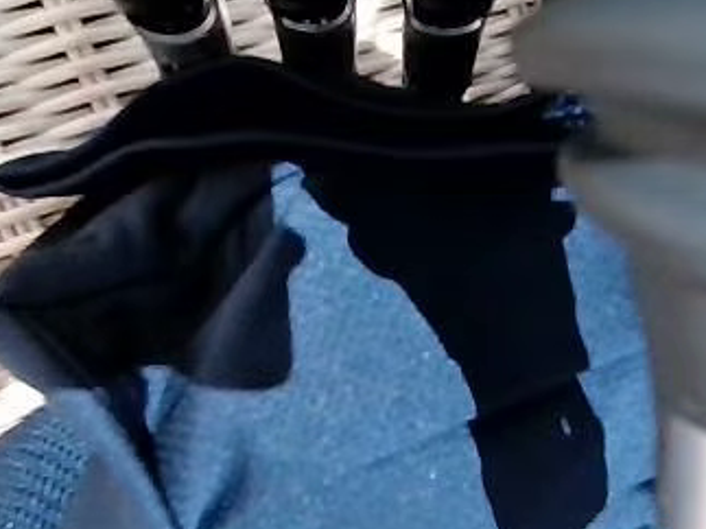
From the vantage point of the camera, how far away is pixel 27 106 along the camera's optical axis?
206 millimetres

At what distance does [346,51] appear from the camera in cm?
13.7

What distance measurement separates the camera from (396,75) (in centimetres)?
24.6

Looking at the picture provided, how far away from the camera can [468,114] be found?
0.134 meters

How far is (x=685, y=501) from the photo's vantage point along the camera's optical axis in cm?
7.1

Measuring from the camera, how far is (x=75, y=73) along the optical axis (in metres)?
0.211

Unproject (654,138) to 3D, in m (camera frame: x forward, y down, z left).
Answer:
(0.059, -0.010, -0.025)

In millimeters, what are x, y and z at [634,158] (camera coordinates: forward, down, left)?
(62, -9, -24)

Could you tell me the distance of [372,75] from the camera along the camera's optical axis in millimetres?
246

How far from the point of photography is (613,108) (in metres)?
0.061

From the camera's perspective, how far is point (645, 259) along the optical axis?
0.210 ft
